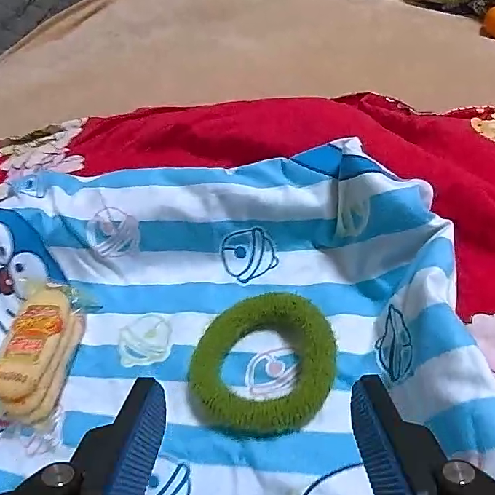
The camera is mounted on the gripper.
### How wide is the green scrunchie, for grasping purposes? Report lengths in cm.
7.4 centimeters

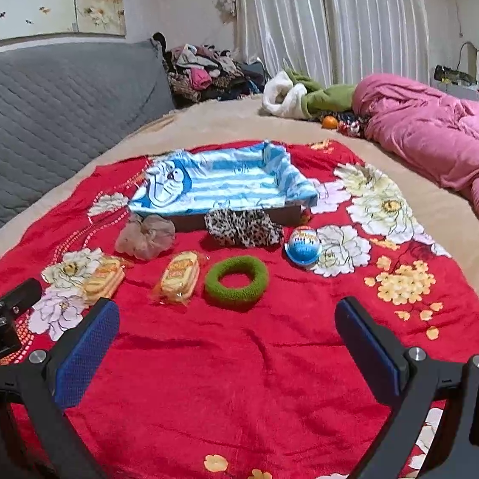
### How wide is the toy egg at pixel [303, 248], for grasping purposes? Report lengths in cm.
4.8 centimeters

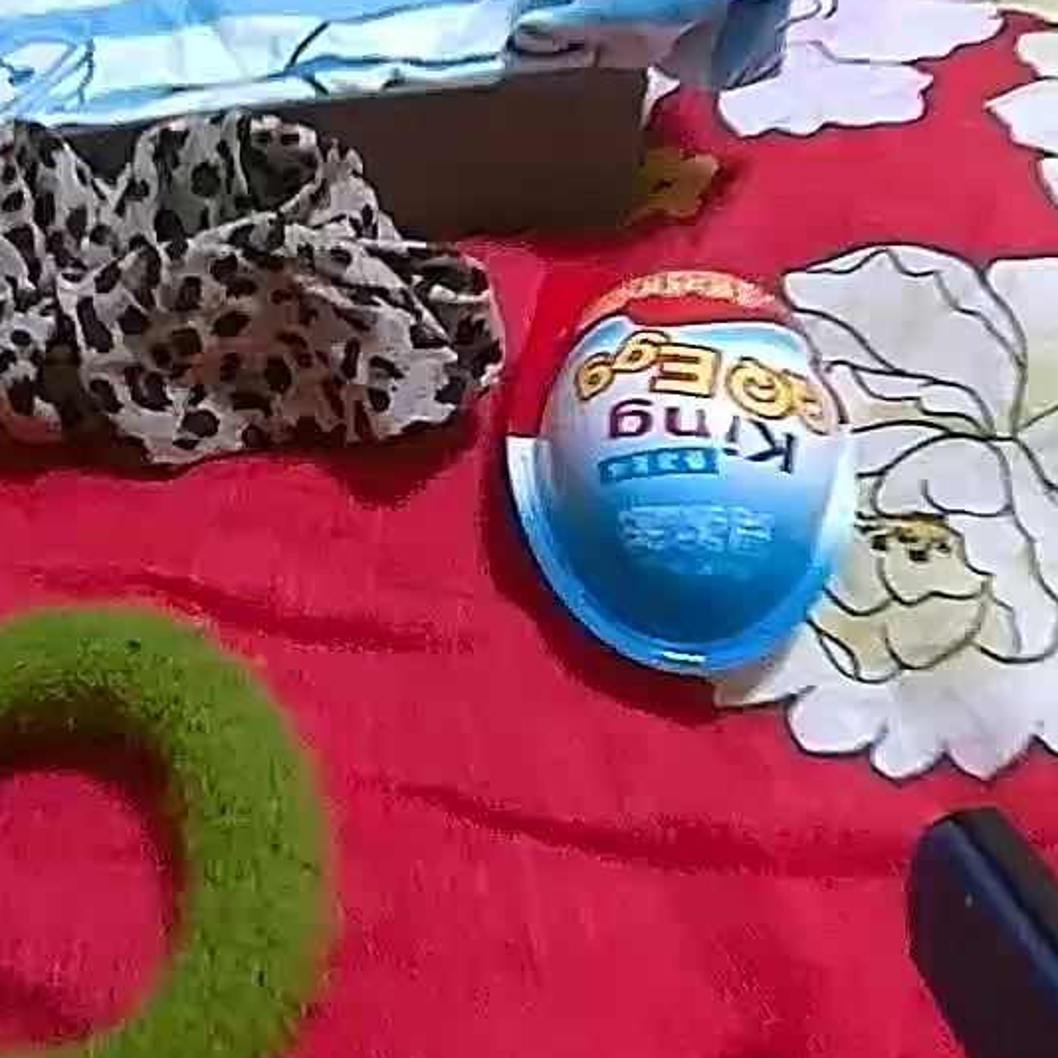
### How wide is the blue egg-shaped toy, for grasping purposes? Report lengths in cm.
4.8 centimeters

